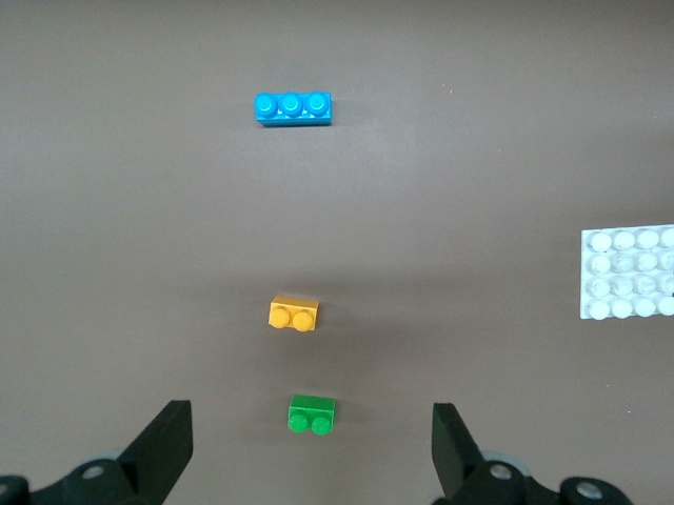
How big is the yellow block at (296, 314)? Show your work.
Actual size ~ 6.2 cm
Edges: (269, 310), (316, 317)
Size in the image = sqrt((316 - 269)**2 + (317 - 310)**2) = 48 px
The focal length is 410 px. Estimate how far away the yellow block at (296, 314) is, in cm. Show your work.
Distance from the camera = focal length * actual size / size in the image = 410 * 6.2 / 48 = 53.0 cm
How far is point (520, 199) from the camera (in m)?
0.558
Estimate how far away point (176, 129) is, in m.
0.548
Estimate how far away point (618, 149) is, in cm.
54.7
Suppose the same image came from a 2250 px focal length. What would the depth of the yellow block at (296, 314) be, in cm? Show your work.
Distance from the camera = focal length * actual size / size in the image = 2250 * 6.2 / 48 = 290.6 cm
